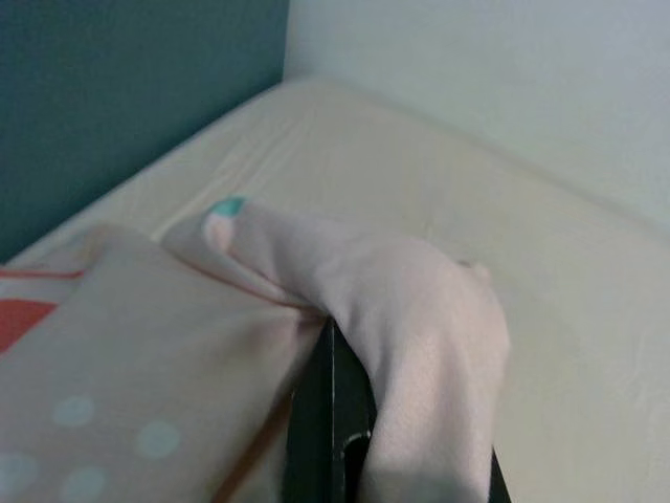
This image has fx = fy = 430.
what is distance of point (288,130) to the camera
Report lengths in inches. 25.3in
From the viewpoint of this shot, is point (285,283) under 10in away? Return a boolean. true
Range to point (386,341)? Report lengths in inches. 3.0in
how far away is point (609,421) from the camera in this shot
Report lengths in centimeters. 39.1cm
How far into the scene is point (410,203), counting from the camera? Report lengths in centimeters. 55.8cm
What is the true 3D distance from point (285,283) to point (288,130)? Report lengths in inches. 22.4in
